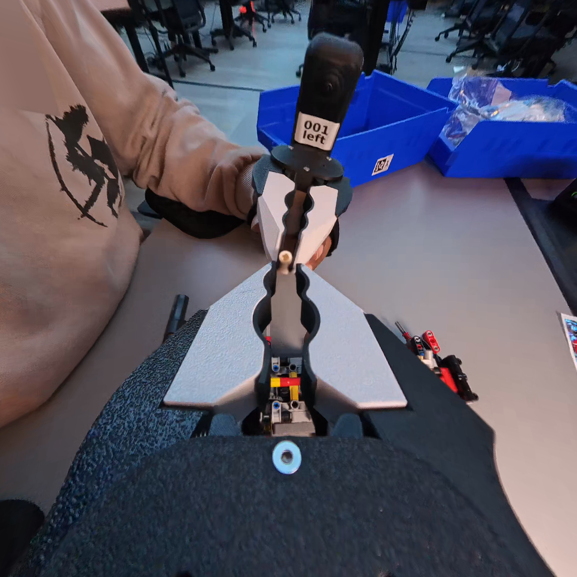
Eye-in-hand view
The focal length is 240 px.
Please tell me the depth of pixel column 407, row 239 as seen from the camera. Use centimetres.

Looks like 37.0 cm.

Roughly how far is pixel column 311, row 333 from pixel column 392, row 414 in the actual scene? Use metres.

Just about 0.046 m.

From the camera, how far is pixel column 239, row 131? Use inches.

Somewhere near 22.2 in.

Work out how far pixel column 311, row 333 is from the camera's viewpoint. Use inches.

4.0 in, roughly.

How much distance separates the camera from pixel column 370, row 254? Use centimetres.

About 35.2 cm from the camera.

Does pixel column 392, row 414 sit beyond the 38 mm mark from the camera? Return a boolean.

True

